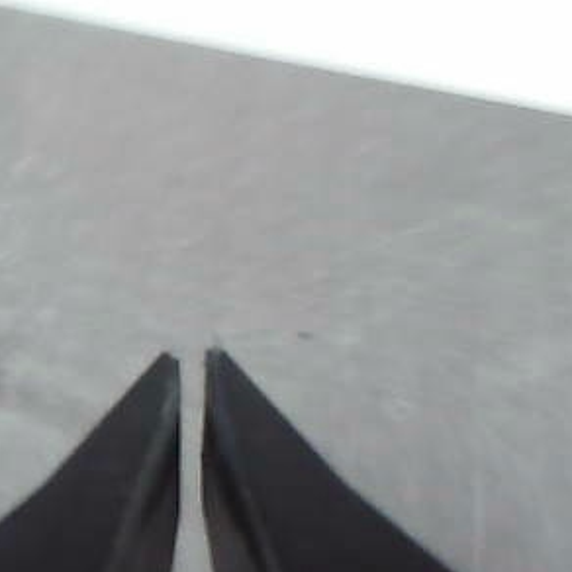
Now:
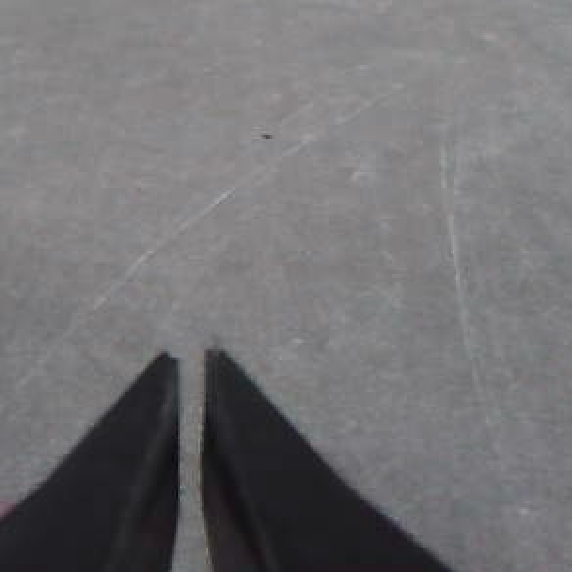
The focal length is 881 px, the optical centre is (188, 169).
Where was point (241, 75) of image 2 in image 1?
[286, 238]
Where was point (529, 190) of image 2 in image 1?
[565, 442]
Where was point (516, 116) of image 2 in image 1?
[566, 321]
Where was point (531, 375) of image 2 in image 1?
out of view
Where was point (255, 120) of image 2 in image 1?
[292, 311]
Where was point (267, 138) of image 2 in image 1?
[302, 337]
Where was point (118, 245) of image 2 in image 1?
hidden
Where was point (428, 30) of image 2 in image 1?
[490, 176]
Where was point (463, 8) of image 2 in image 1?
[532, 142]
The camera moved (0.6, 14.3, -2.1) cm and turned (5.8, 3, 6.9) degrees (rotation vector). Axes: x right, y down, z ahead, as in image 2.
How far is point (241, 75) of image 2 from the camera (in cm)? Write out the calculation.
Match in image 1: (286, 238)
Lens distortion: small
With the camera's turn undone = (286, 238) rotated by (-5.8, -3, -6.9) degrees = (254, 318)
Parallax in y = 318 - 75 = 243 px
Pixels from centre = 318 - 169 = 149 px
Depth = (focal length * move down - pixels from centre * move ahead) / parallax = (881 * 14.3 - 149 * (-2.1)) / 243 = (12598.3 - (-312.9)) / 243 = 12911.2 / 243 = 53.1 cm
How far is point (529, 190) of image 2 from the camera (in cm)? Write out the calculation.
Match in image 1: (565, 442)
Lens distortion: small
With the camera's turn undone = (565, 442) rotated by (-5.8, -3, -6.9) degrees = (559, 490)
Parallax in y = 490 - 190 = 300 px
Pixels from centre = 490 - 169 = 321 px
Depth = (focal length * move down - pixels from centre * move ahead) / parallax = (881 * 14.3 - 321 * (-2.1)) / 300 = (12598.3 - (-674.1)) / 300 = 13272.4 / 300 = 44.2 cm
